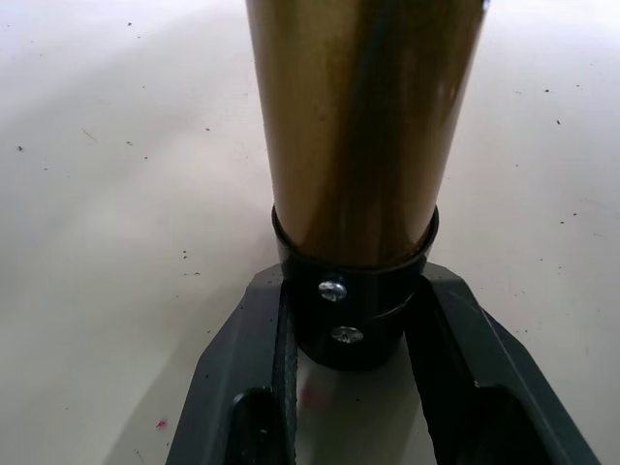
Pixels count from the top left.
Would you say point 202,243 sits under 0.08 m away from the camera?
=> No.
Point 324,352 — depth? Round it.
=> Around 0.09 m.
